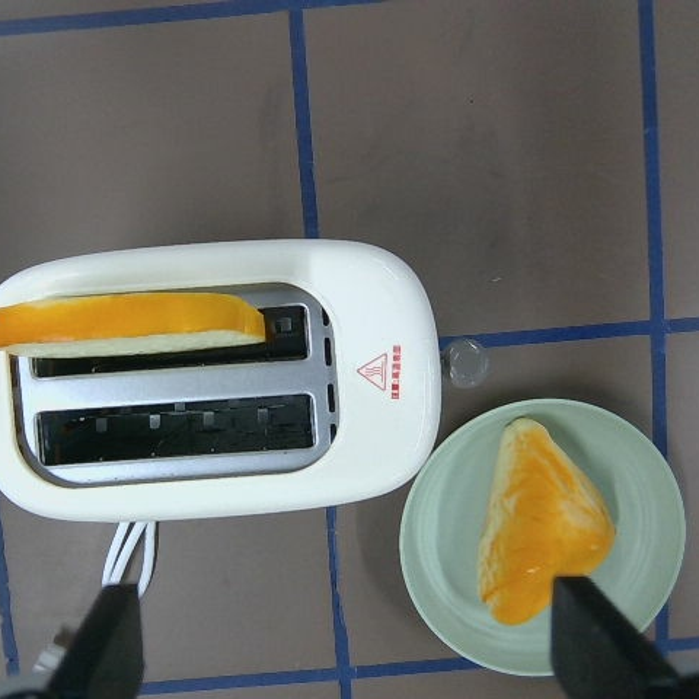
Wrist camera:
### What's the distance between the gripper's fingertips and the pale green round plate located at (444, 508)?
It measures 34.4 centimeters.

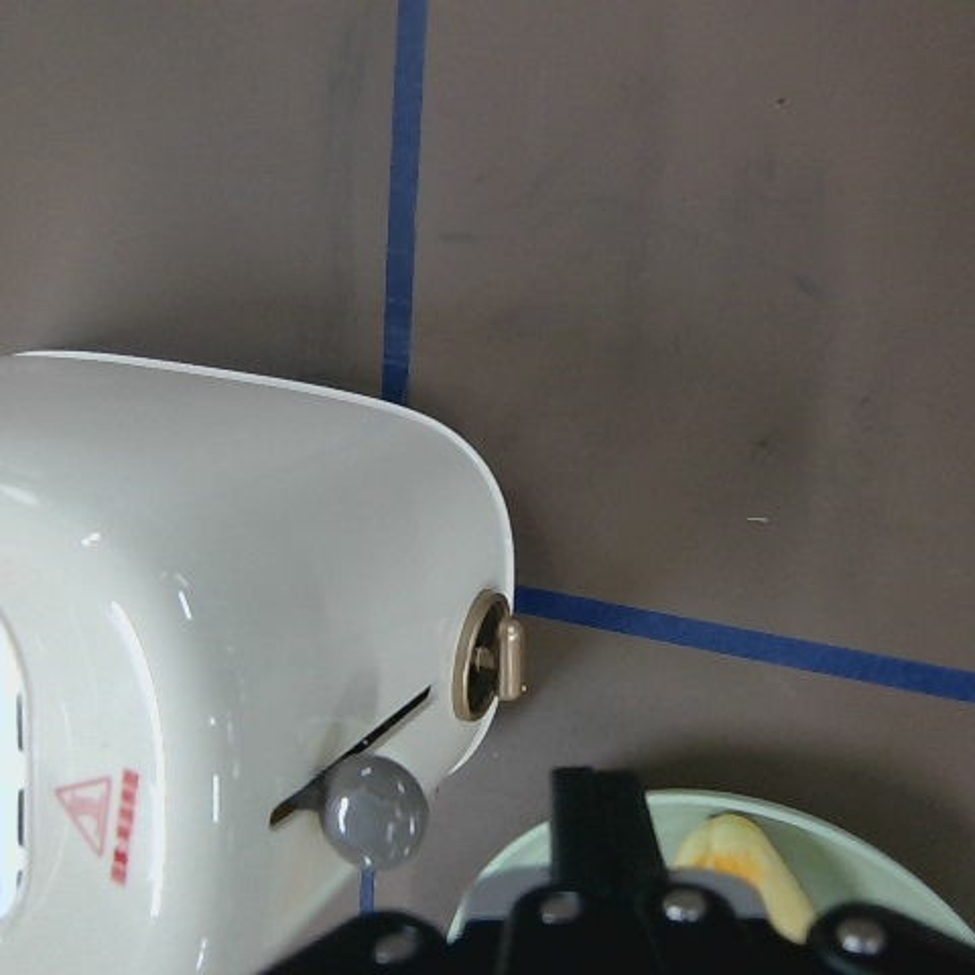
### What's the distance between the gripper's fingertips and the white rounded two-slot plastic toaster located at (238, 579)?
It measures 8.1 centimeters.

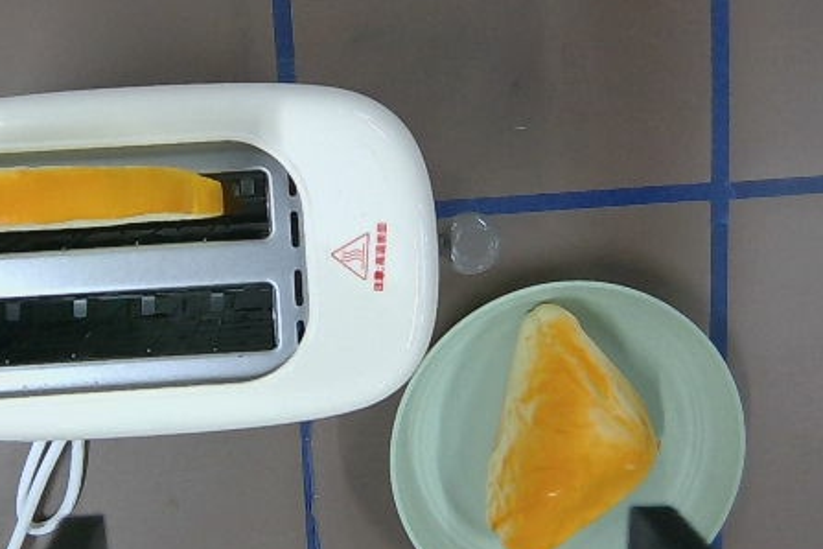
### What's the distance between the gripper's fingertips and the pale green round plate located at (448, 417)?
It measures 34.3 centimeters.

